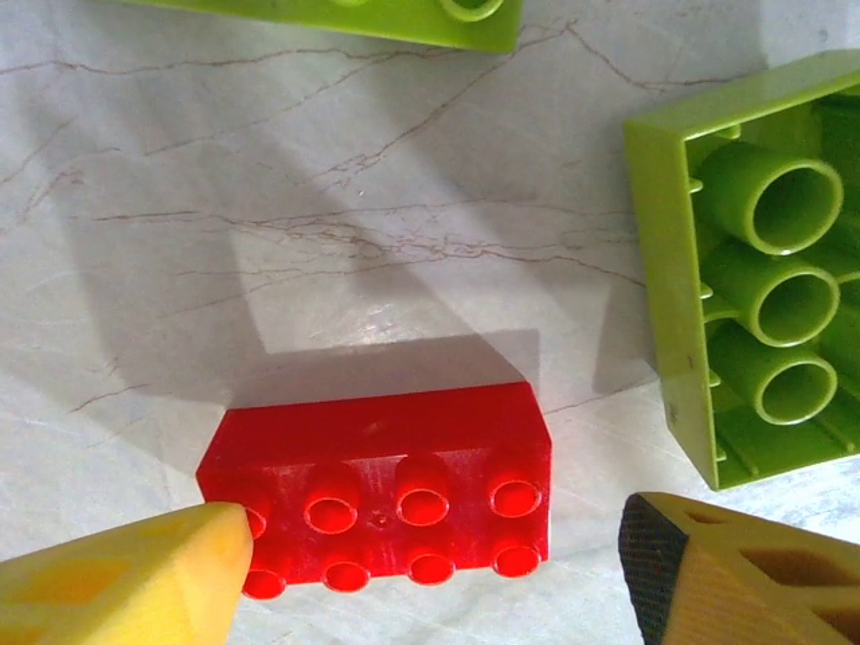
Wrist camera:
- fingers-to-upturned green lego @ <753, 269> vertical offset, tool frame (mm): up: 45
- the red lego @ <390, 484> offset from fingertips (mm): left: 8, up: 5, forward: 4
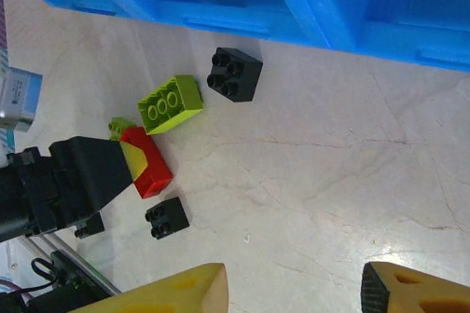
- fingers-to-blue tray @ <443, 50> vertical offset, tool frame (mm): up: 42
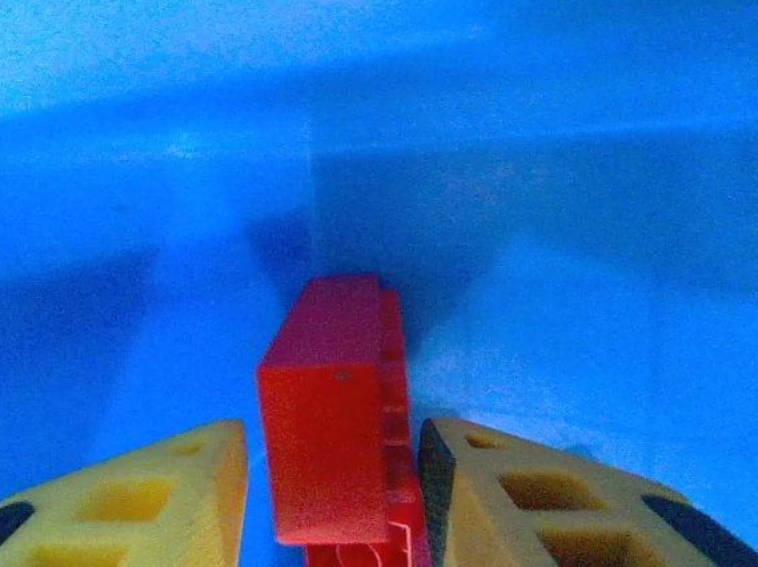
- fingers-to-red brick @ <325, 422> vertical offset, tool frame (mm): up: 12
